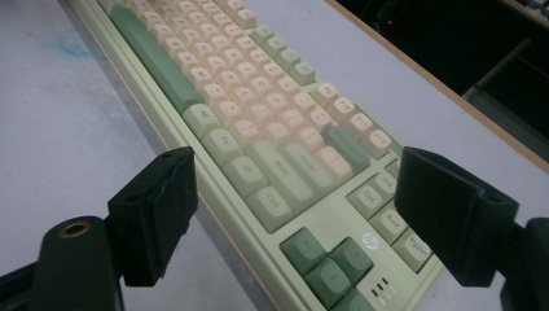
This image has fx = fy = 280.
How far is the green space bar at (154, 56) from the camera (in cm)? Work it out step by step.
Real size ≈ 1.7 cm
Edges: (144, 64), (163, 50)
Size in pixels = √((163 - 144)² + (64 - 50)²) = 24 px
Distance = focal length × real size / size in pixels = 280 × 1.7 / 24 = 19.8 cm
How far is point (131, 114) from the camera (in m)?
0.193
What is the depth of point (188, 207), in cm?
9.2
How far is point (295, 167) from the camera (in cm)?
17.4
